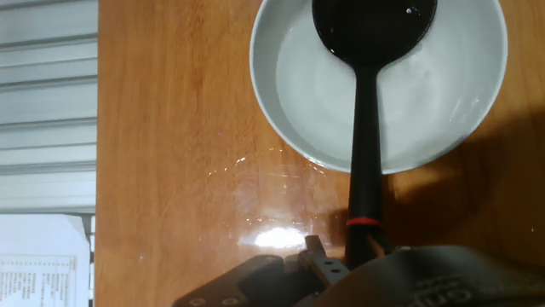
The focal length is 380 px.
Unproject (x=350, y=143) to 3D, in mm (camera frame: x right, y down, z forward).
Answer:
(62, -10, 331)

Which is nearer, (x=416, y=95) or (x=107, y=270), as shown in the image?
(x=416, y=95)

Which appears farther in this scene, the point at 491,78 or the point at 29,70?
the point at 29,70

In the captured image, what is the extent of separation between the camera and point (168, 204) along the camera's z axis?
0.37m

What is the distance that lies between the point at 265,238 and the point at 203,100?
0.15m

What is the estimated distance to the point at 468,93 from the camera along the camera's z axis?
296 mm

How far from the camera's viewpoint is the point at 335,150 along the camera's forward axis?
12.71 inches

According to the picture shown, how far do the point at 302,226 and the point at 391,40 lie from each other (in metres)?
0.18

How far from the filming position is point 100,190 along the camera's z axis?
386 mm

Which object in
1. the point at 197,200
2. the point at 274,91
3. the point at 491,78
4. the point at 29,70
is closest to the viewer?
the point at 491,78

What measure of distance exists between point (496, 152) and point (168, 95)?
12.09 inches

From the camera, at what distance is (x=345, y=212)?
13.60 inches

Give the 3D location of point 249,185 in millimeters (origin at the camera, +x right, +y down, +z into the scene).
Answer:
(-26, 28, 362)

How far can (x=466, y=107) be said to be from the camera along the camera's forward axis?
29.1 centimetres

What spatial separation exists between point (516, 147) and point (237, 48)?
0.877 ft

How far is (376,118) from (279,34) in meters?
0.11

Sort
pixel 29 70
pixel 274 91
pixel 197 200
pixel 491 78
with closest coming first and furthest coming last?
pixel 491 78 < pixel 274 91 < pixel 197 200 < pixel 29 70

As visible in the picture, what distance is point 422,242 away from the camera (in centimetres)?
33.3

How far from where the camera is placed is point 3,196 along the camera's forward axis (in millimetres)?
402

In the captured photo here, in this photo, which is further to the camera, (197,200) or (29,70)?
(29,70)

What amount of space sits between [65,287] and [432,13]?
1.375ft

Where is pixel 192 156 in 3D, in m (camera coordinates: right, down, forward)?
(-0.083, 0.001, 0.374)

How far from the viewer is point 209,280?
35.6cm
